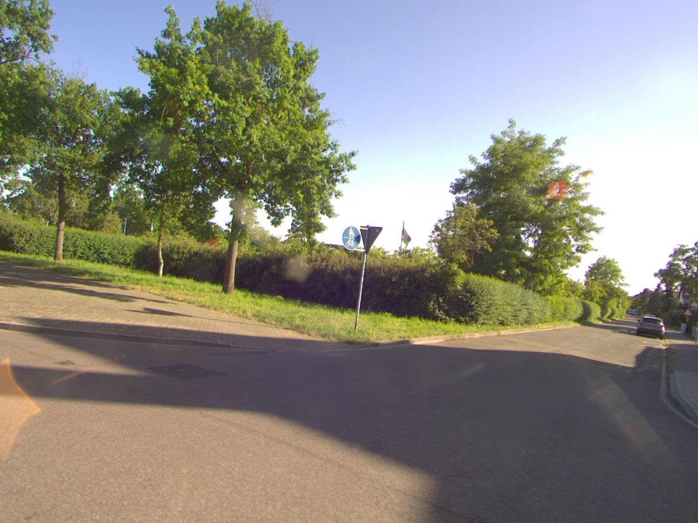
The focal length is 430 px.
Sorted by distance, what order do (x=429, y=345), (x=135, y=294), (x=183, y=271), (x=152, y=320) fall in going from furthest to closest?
(x=183, y=271)
(x=135, y=294)
(x=429, y=345)
(x=152, y=320)

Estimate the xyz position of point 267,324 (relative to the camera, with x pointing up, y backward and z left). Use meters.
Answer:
(-1.62, -11.49, 2.19)

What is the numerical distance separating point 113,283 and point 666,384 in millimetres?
16975

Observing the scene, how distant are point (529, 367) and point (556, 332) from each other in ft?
54.2

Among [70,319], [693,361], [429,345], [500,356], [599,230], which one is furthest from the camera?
[599,230]

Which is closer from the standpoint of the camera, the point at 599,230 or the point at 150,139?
the point at 150,139

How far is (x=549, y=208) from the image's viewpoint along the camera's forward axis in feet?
83.9

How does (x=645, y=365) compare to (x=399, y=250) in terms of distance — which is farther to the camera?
(x=399, y=250)

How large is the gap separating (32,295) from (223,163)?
8571 millimetres

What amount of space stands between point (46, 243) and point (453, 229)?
91.0 ft

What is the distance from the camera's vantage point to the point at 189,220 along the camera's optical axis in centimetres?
2056

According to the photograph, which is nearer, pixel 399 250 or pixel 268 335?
pixel 268 335

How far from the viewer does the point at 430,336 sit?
1360 centimetres

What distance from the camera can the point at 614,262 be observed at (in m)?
66.3

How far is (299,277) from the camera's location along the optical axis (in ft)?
71.5

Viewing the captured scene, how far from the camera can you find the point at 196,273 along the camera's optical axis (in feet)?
88.6

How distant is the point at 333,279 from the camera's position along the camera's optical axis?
20.6m

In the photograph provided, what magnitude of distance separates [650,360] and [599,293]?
122 ft

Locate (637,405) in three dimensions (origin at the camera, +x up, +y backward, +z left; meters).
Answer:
(-2.50, -7.70, -5.20)

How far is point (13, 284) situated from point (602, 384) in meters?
15.3

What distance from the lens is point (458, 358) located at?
10.4 metres

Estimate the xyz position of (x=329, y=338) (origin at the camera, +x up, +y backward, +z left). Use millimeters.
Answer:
(-1866, -10689, 485)

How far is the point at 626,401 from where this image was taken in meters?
7.90
